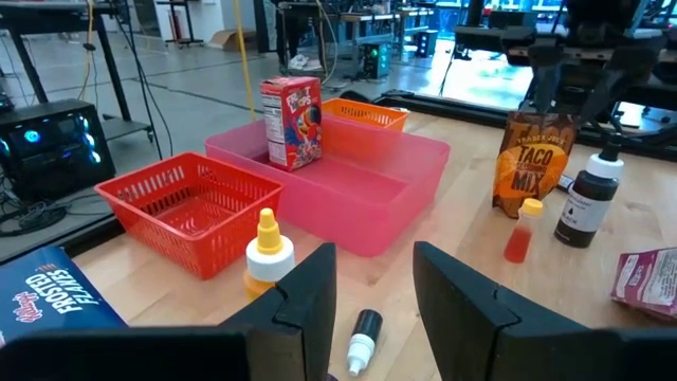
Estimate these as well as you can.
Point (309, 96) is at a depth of 47.3 centimeters.
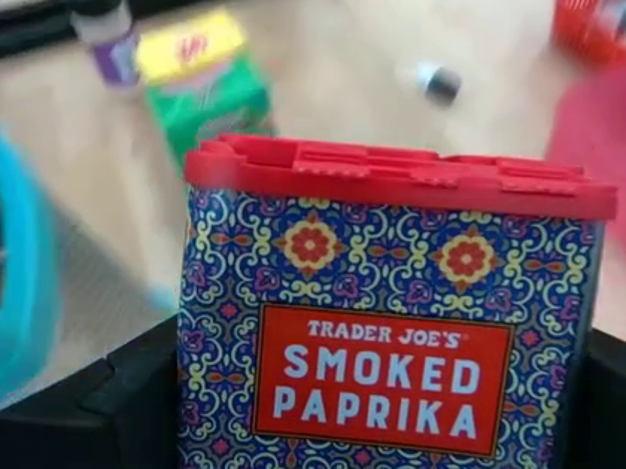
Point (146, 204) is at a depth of 41.0 centimeters.
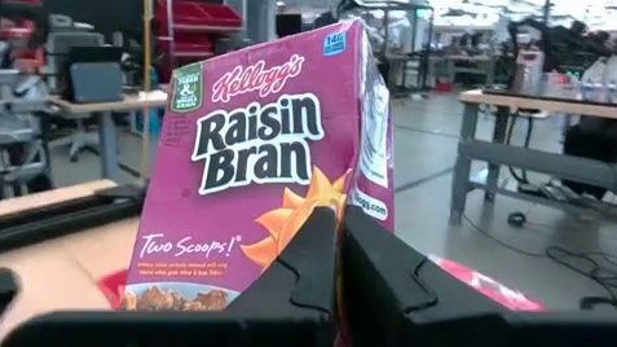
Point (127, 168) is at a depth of 325.5 centimeters.
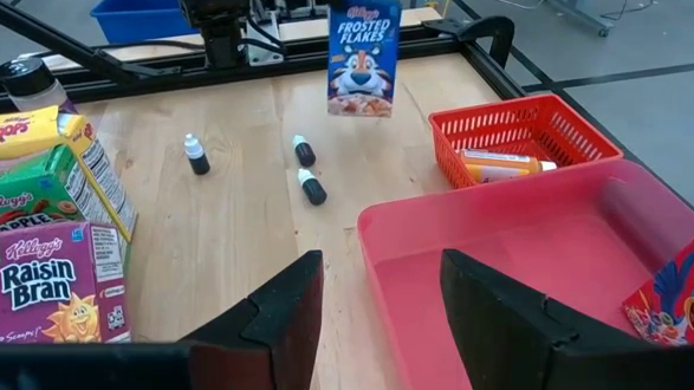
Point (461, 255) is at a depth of 10.1 centimeters.
